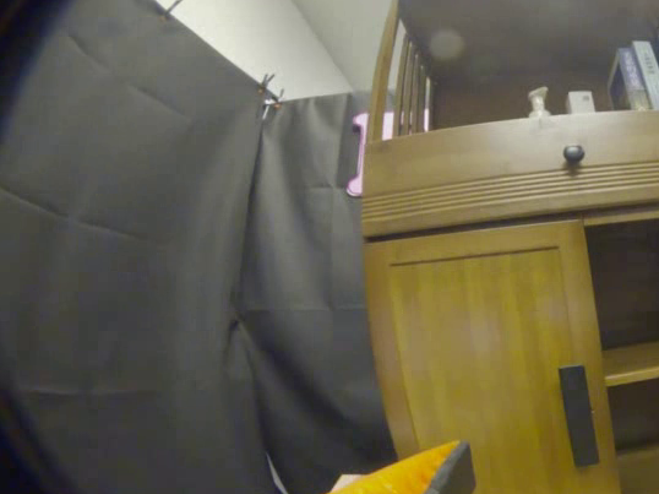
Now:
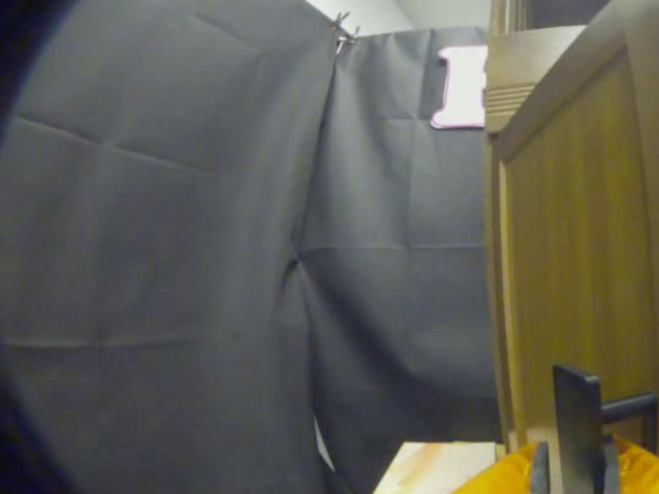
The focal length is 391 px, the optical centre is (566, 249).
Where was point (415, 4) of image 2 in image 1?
[348, 57]
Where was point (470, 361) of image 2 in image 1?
hidden
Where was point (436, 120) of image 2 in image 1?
[351, 188]
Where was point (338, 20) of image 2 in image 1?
[264, 82]
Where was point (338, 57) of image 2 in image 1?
[264, 123]
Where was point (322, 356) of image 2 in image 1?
[267, 405]
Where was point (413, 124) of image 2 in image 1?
[331, 192]
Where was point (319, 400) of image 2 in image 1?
[269, 444]
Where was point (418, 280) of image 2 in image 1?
[343, 336]
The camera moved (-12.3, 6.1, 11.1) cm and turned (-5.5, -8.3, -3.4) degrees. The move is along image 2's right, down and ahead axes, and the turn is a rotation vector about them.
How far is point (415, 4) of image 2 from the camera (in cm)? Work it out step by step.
Match in image 1: (348, 57)
Lens distortion: too large to triangulate
Depth ≈ 206.1 cm
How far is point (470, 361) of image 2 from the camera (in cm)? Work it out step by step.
Match in image 1: hidden, so can't triangulate
Depth ≈ 100.0 cm
